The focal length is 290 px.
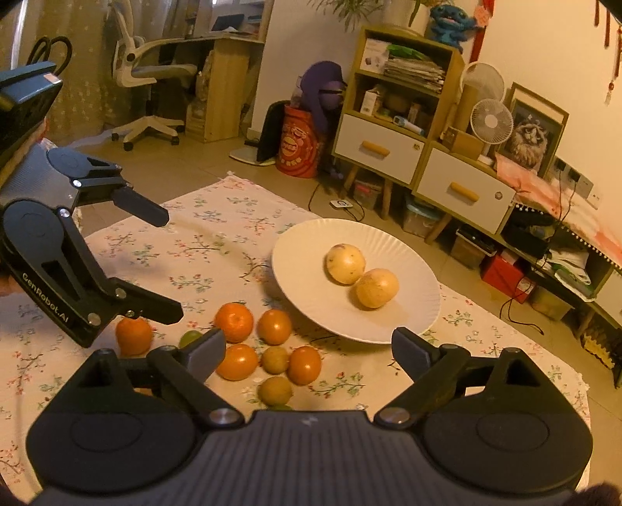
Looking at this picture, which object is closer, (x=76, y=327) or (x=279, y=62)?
(x=76, y=327)

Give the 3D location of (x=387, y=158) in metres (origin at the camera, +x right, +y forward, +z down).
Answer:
(0.318, 1.080, -0.427)

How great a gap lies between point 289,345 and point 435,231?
1.027 meters

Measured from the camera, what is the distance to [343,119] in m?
1.104

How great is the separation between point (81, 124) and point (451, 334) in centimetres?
228.7

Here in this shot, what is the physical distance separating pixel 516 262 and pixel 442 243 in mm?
353

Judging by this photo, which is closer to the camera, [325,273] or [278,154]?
[325,273]

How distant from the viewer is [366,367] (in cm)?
27.4

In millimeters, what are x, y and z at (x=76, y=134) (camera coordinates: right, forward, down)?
(-1608, 1359, -903)

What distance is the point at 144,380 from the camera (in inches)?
2.83

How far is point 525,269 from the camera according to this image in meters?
0.925

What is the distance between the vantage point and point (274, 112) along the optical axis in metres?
1.261

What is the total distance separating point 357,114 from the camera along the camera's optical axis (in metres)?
1.065

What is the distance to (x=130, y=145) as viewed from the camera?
4.607 feet

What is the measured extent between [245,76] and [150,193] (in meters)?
1.083

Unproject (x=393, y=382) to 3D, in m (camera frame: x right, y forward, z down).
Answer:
(0.085, 0.263, 0.118)

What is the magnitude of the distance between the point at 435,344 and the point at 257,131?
1.776m

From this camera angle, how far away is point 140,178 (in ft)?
3.905

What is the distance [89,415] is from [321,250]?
1.162 ft

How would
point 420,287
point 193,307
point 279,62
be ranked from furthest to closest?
point 279,62, point 420,287, point 193,307

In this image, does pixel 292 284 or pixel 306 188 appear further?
pixel 306 188

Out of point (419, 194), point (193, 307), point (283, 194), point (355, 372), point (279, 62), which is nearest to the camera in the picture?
point (355, 372)

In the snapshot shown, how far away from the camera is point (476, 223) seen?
38.47 inches
